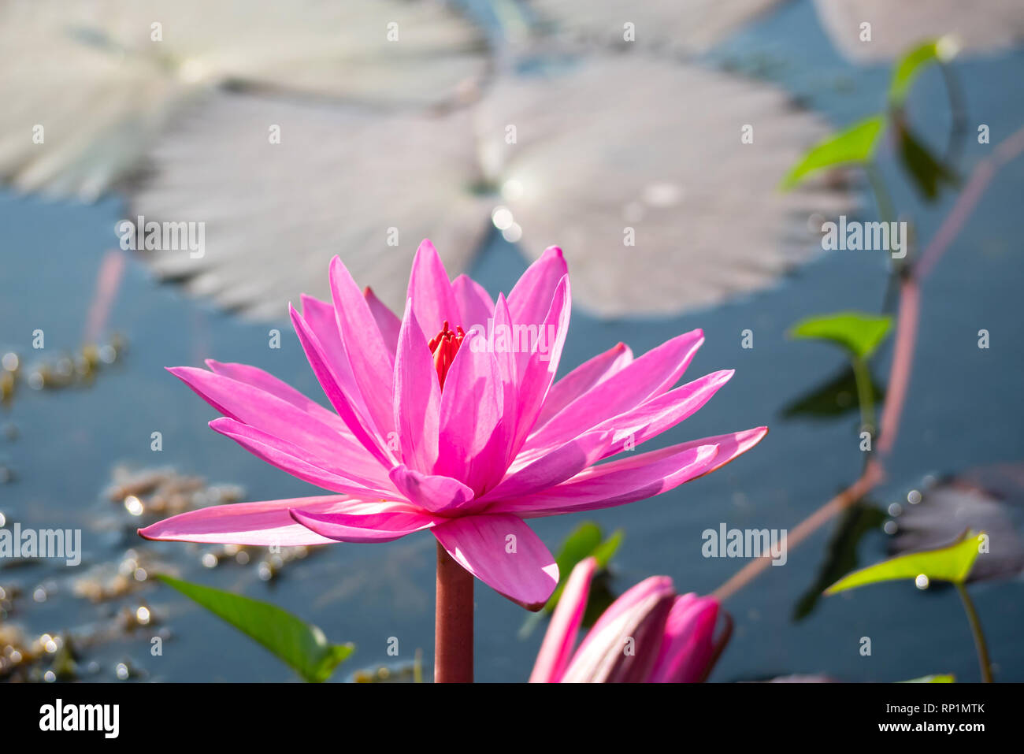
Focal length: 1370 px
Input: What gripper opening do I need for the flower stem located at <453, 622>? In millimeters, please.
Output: 8 millimeters
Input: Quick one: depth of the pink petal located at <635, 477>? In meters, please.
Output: 0.306 meters
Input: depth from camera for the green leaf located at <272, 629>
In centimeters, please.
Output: 36.1 centimeters
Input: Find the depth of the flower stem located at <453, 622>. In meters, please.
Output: 0.304 meters
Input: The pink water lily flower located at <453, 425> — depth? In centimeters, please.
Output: 29.9 centimeters
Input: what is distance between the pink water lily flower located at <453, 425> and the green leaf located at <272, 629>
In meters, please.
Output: 0.097 meters
